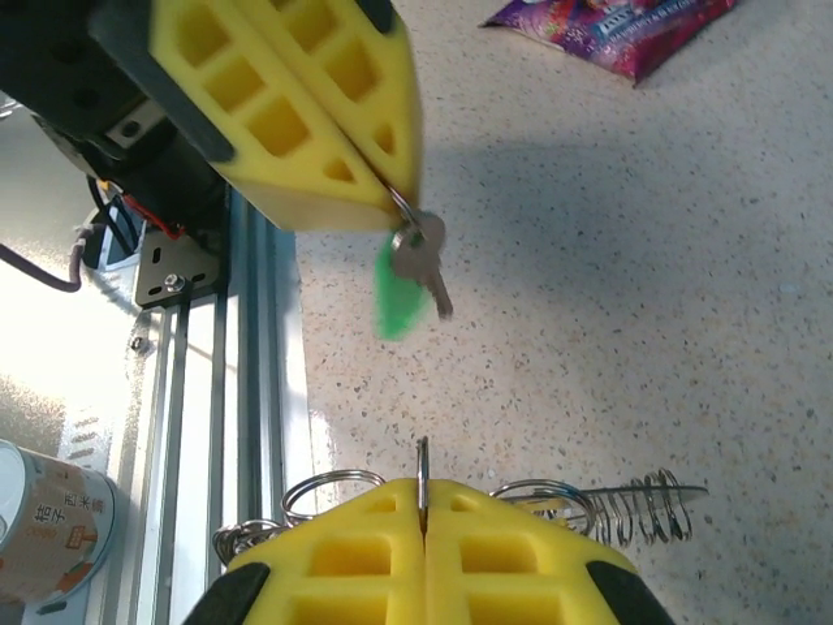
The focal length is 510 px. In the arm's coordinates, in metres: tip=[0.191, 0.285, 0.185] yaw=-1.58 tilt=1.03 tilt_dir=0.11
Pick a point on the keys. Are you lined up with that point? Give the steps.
Keys: at (406, 275)
Spot straight below the gripper: (497, 584)
Gap right in the image ≈ -0.006 m
Gap up in the image ≈ 0.058 m
Image right, in the arm's axes = (cos(yaw), sin(yaw)) = (cos(-1.58), sin(-1.58)) = (-0.009, -1.000)
Image up, in the arm's axes = (-sin(yaw), cos(yaw)) = (1.000, -0.009)
Move = gap right × image right + gap up × image up = -0.006 × (-0.009, -1.000) + 0.058 × (1.000, -0.009) = (0.058, 0.005) m
Goal = tip + move = (0.191, 0.285) + (0.058, 0.005) = (0.249, 0.290) m
Length of the move = √(0.058² + 0.005²) = 0.058 m
Lined up (within 0.02 m)? 0.058 ≥ 0.02, so no
